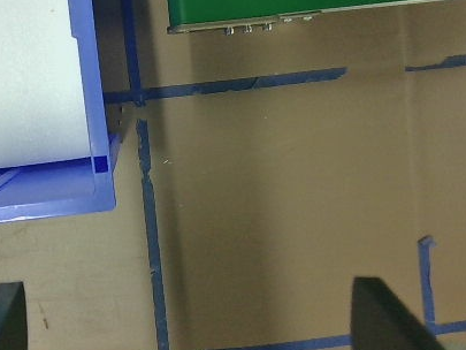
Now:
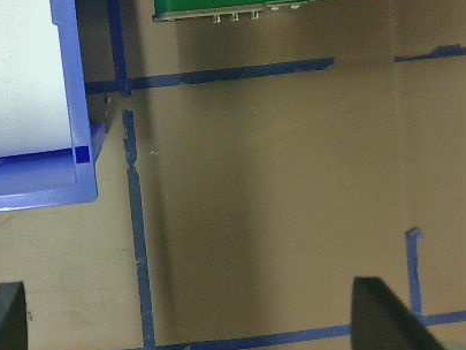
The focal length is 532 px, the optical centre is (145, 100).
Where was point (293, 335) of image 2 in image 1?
[307, 343]
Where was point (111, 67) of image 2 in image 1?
[125, 78]
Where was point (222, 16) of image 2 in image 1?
[236, 28]
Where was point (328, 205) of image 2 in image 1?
[341, 214]
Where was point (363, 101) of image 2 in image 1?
[374, 111]
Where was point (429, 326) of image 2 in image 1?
[442, 334]
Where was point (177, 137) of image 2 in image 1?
[191, 147]
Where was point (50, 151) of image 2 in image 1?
[66, 160]
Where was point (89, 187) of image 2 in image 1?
[107, 196]
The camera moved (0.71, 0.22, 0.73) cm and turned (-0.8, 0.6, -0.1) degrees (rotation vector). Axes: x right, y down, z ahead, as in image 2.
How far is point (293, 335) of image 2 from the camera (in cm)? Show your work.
Same point in image 1: (307, 343)
Lens distortion: small
With the camera's turn undone = (307, 343) rotated by (0.8, -0.6, 0.1) degrees = (300, 334)
Disparity in x = 300 - 293 = 7 px, too small to triangulate
Depth ≈ 47.2 cm
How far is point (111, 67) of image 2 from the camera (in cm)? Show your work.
Same point in image 1: (125, 78)
Lens distortion: small
With the camera's turn undone = (125, 78) rotated by (0.8, -0.6, 0.1) degrees = (119, 71)
Disparity in x = 119 - 111 = 8 px, too small to triangulate
Depth ≈ 45.4 cm
